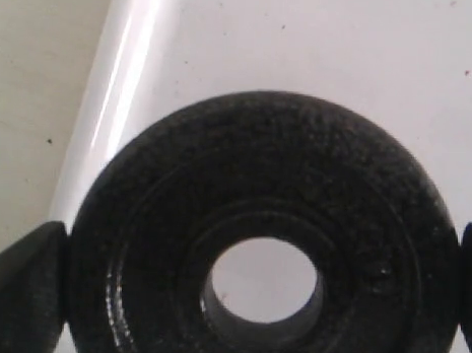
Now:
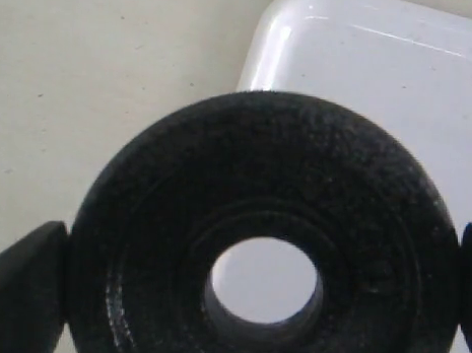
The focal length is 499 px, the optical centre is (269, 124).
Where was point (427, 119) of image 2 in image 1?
[391, 7]
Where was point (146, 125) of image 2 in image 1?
out of view
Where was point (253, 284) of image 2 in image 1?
hidden
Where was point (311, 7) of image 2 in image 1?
out of view
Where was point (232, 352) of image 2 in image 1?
moved
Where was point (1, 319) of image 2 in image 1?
on the gripper
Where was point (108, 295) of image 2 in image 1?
moved
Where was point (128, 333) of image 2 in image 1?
moved
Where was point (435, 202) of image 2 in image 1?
on the gripper
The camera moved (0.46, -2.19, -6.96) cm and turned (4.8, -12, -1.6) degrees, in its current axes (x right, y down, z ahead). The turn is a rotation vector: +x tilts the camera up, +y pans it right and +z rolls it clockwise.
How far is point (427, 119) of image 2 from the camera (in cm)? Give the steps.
Match in image 1: (391, 7)
Lens distortion: small
With the camera's turn undone = (391, 7) rotated by (-4.8, 12, 1.6) degrees = (509, 48)
Parallax in x = 509 − 427 = 82 px
Pixels from centre = 509 − 269 = 240 px
Depth = (focal length × move right − pixels from centre × move ahead) ÷ parallax = (499 × 0.46 − 240 × (-6.96)) ÷ 82 = (229.54 − (-1670.4)) ÷ 82 = 1899.94 ÷ 82 = 23.2 cm
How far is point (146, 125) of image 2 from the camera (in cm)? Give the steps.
Match in image 1: out of view, so can't triangulate
Depth ≈ 26.2 cm
